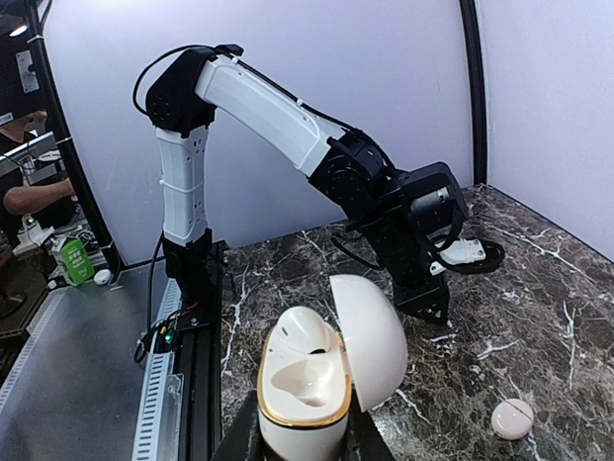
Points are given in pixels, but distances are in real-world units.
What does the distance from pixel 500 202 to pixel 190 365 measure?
0.745 m

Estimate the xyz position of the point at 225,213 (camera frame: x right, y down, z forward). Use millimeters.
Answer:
(-191, -41, 785)

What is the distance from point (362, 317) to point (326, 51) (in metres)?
0.729

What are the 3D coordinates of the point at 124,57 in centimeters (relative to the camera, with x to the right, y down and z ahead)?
(-38.9, -36.9, 58.6)

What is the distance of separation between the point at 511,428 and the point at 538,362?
120 millimetres

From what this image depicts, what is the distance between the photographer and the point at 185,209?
0.490 m

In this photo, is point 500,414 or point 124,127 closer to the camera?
point 500,414

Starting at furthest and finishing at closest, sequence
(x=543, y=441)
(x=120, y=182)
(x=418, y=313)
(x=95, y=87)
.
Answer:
(x=120, y=182) > (x=95, y=87) > (x=418, y=313) > (x=543, y=441)

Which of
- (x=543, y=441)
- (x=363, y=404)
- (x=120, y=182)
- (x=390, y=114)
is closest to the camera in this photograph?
(x=363, y=404)

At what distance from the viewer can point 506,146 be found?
29.15 inches

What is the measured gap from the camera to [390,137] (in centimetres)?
79.3

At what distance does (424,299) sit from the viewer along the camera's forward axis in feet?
1.289

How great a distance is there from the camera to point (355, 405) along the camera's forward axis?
0.237 ft

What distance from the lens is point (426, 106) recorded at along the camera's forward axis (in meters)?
0.774

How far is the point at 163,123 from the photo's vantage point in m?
0.390

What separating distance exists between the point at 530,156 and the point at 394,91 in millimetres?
360

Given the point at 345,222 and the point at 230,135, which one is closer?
the point at 230,135

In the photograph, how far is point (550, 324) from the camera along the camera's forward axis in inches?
15.41

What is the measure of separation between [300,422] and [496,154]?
920 mm

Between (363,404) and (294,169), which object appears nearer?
(363,404)

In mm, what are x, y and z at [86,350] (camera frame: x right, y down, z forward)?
(-419, 229, 523)

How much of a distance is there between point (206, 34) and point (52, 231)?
102.5 cm

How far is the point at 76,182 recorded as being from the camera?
2.167 ft
